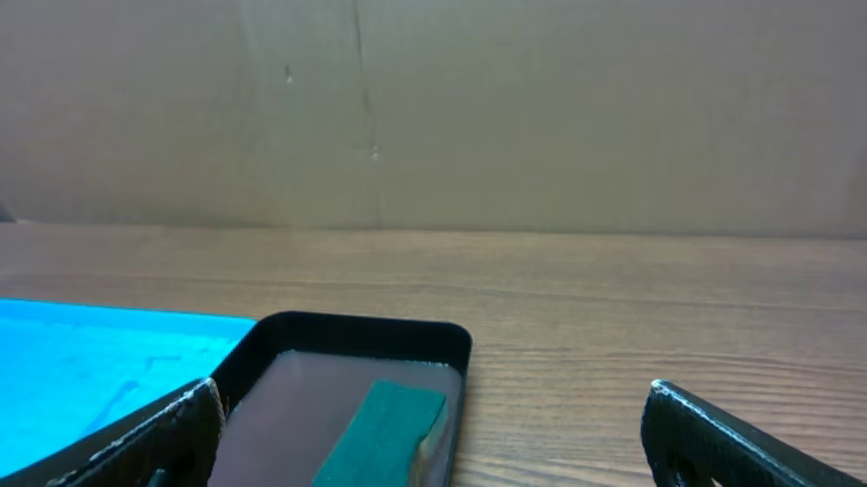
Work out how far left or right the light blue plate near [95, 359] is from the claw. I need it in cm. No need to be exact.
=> 31 to the left
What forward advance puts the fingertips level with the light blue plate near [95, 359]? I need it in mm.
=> 250
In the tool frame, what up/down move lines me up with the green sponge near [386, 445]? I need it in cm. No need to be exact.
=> 16 down
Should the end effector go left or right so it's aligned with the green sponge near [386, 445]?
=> left
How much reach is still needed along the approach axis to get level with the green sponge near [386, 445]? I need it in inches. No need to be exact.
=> 5
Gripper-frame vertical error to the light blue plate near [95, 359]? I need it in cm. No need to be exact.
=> 20 down
